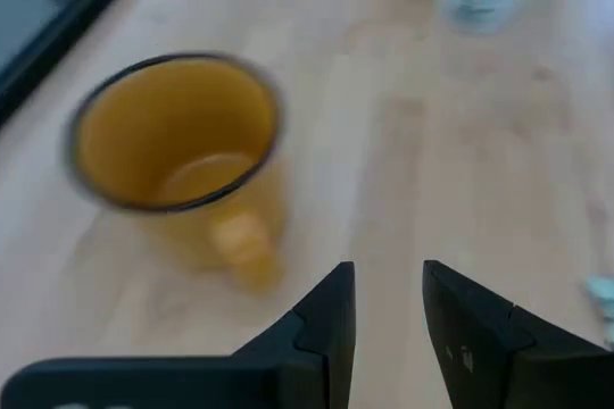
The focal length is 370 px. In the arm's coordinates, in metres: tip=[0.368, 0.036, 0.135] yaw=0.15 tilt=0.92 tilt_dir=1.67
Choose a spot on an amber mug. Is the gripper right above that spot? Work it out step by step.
Amber mug: pixel (172, 135)
Spot straight below the gripper: (352, 362)
Offset right in the picture ≈ -0.129 m
Offset up in the picture ≈ 0.136 m
Picture right, in the arm's axes = (cos(yaw), sin(yaw)) = (cos(0.15), sin(0.15)) = (0.989, 0.149)
Picture up, in the arm's axes = (-sin(yaw), cos(yaw)) = (-0.149, 0.989)
Move = offset right × picture right + offset up × picture up = -0.129 × (0.989, 0.149) + 0.136 × (-0.149, 0.989) = (-0.148, 0.115) m
New position = tip + move = (0.368, 0.036) + (-0.148, 0.115) = (0.220, 0.151) m
Distance to move = √((-0.148)² + 0.115²) = 0.187 m
Lined up (within 0.02 m)? 0.187 ≥ 0.02, so no
